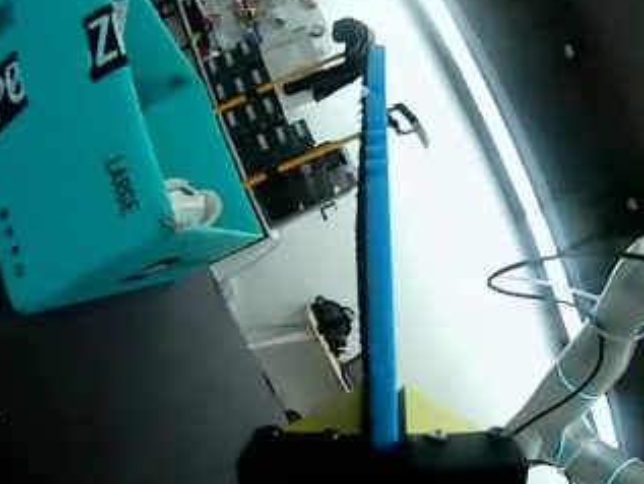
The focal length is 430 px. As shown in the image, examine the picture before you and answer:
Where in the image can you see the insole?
(374, 226)

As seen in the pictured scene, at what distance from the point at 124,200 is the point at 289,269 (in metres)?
2.963

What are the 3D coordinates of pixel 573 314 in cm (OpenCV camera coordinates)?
(192.2, 57.0, 286.0)

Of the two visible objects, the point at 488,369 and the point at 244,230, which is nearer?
the point at 244,230

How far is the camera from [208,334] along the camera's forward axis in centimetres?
67.8

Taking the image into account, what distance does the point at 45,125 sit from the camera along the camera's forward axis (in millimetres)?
250

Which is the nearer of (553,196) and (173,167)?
(173,167)

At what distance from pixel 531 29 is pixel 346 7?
153.4 cm

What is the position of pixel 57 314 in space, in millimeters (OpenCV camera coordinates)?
(-228, 61, 313)

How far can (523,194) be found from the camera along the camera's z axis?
9.635 feet

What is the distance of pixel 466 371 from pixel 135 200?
129.69 inches

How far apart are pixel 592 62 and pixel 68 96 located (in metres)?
3.405

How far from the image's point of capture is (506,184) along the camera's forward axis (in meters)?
3.161

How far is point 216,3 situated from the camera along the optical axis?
302.5 cm

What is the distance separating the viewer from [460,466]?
0.068 meters

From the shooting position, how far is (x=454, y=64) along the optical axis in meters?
3.173

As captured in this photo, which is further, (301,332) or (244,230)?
(301,332)

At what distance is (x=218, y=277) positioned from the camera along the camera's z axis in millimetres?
3198
